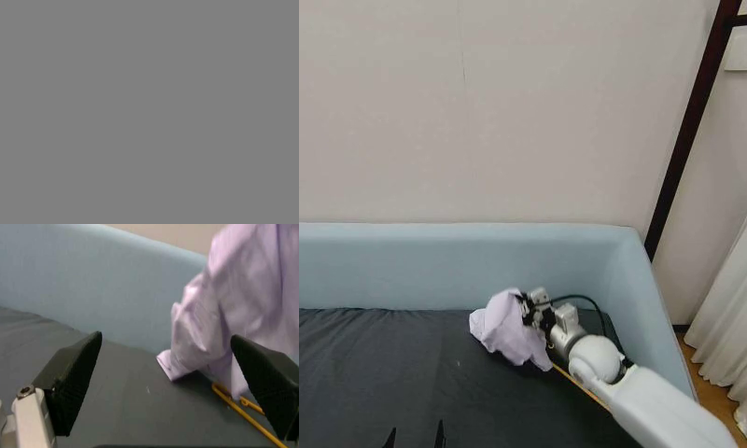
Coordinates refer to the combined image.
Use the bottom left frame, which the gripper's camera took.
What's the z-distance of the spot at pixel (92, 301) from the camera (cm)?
Approximately 74.7 centimetres

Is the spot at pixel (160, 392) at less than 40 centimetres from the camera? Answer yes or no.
No

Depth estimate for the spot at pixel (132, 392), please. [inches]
Approximately 20.2 inches

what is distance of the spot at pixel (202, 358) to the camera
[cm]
Approximately 46.9 centimetres

